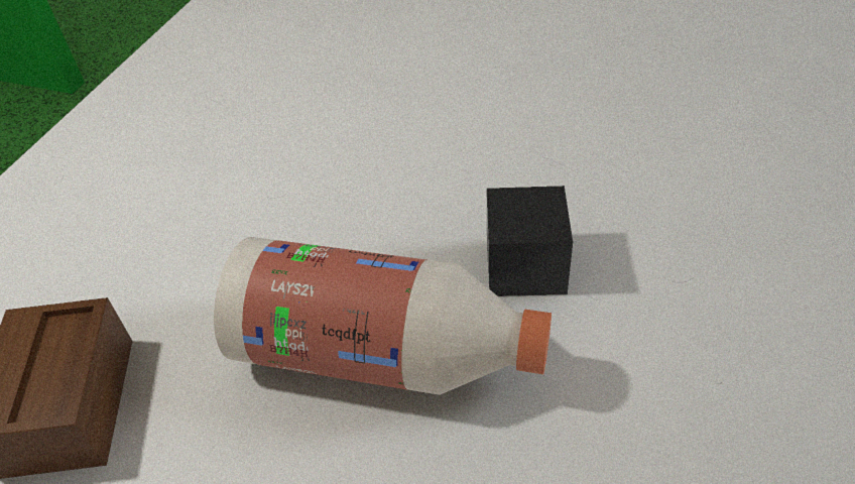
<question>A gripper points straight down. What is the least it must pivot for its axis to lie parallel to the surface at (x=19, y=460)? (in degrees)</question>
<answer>0</answer>
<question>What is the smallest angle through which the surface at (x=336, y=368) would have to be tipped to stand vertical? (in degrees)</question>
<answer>3</answer>
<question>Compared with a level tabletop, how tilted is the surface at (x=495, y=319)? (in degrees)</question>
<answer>33</answer>
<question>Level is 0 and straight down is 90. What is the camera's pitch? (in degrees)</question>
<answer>46</answer>
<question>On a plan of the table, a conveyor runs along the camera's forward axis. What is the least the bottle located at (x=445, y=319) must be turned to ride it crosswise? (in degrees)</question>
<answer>13</answer>
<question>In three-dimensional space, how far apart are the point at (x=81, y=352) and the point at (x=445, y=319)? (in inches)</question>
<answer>7</answer>
